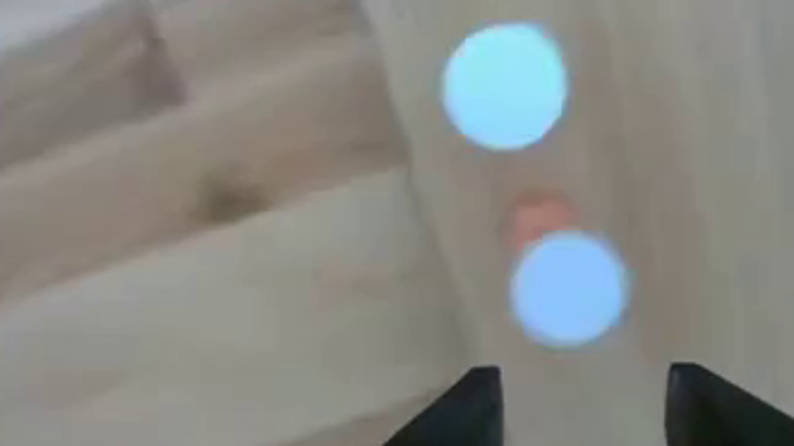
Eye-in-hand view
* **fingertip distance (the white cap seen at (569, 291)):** 6 centimeters
